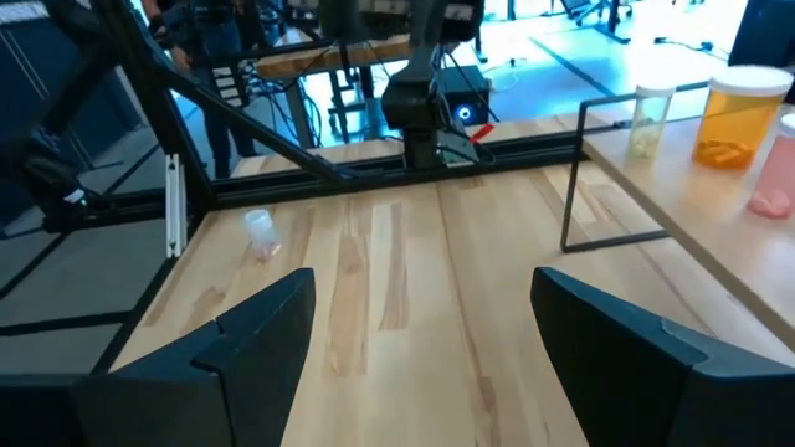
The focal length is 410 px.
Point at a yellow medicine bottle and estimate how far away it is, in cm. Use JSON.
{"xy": [749, 88], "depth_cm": 26.8}
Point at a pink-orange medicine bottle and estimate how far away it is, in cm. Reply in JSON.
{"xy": [772, 204], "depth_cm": 25.5}
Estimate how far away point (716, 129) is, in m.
0.298
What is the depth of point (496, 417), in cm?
32.2
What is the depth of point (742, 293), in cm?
21.8
